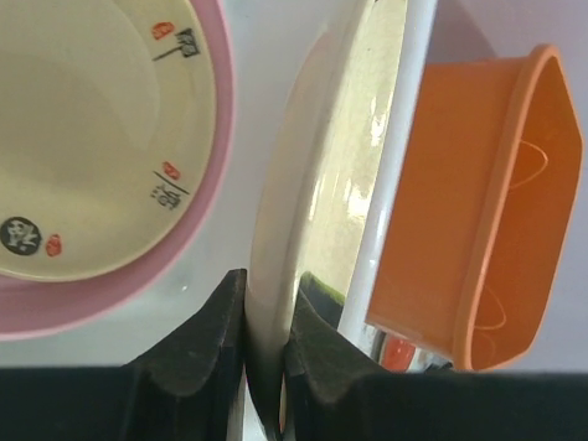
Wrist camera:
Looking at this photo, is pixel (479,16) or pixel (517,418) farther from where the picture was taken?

Pixel (479,16)

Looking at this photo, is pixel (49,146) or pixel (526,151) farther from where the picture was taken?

Pixel (526,151)

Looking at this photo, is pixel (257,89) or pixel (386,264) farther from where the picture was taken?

Pixel (386,264)

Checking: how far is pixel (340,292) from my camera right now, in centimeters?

21.4 centimetres

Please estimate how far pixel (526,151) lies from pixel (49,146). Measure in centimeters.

61.3 centimetres

